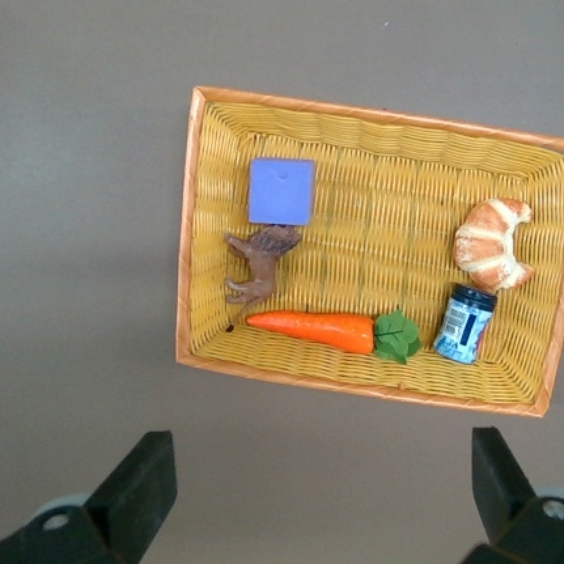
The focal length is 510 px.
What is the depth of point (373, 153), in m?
0.549
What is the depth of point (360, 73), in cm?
54.7
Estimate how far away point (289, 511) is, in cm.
59.9
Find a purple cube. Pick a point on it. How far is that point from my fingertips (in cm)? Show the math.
Where the fingertips would meet: at (325, 436), depth ~ 16.4 cm
Purple cube: at (280, 189), depth ~ 49.7 cm
Ahead = object depth - fingertip depth = 49.7 - 16.4 = 33.3 cm
Right of the fingertips ~ -6.6 cm
Down from the fingertips ~ -12.2 cm
Straight-line distance = sqrt(ahead**2 + right**2 + down**2) = sqrt(33.3**2 + (-6.6)**2 + (-12.2)**2) = 36.1 cm
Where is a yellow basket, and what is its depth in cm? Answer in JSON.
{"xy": [384, 382], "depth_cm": 53.1}
